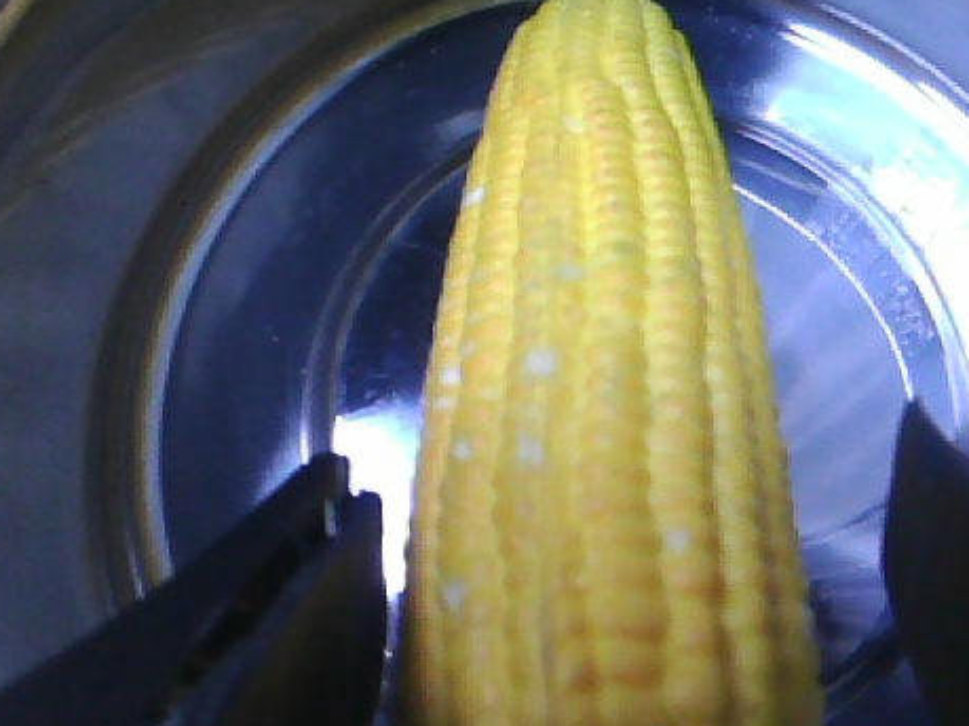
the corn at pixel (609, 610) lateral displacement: 0.1 in to the left
